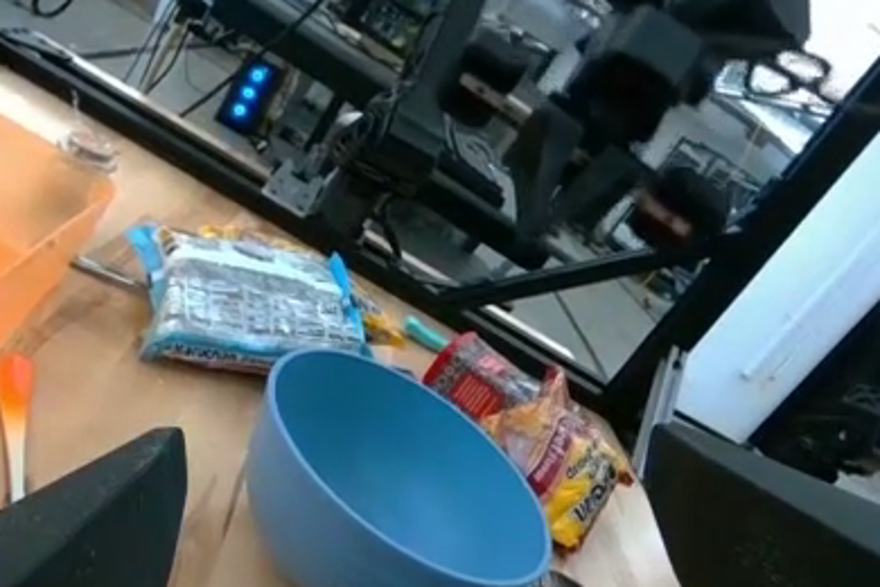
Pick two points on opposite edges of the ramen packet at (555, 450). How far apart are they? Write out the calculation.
Real size ≈ 8.7 cm
Endpoints: (523, 404), (598, 511)
Apparent size = √((598 − 523)² + (511 − 404)²) = 131 px
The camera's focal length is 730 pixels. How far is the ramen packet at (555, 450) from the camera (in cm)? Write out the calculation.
Depth = focal length × real size / apparent size = 730 × 8.7 / 131 = 48.5 cm
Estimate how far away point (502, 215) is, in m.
1.235
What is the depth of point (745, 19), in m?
0.414
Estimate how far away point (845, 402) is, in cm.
81.3
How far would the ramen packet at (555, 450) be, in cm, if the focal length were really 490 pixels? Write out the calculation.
Depth = focal length × real size / apparent size = 490 × 8.7 / 131 = 32.5 cm
